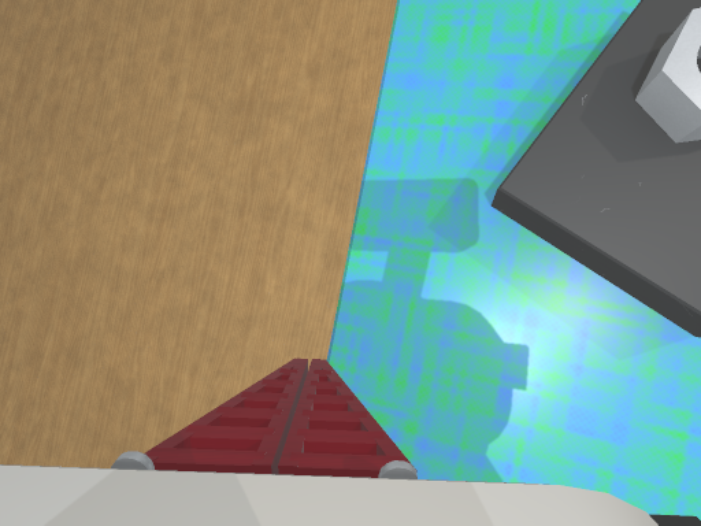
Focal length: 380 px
foreground pick, the point at column 114, row 107 vs the box at pixel column 619, row 177: box at pixel column 619, row 177
farther-by the point at column 453, row 141 vs the point at column 622, row 114 (m): 0.041
camera distance the point at column 34, row 347 minus the point at column 531, row 319 (m): 1.177
the point at column 0, row 256 depth (from camera) (m): 1.411
the point at column 141, row 247 distance to camera (m): 1.244
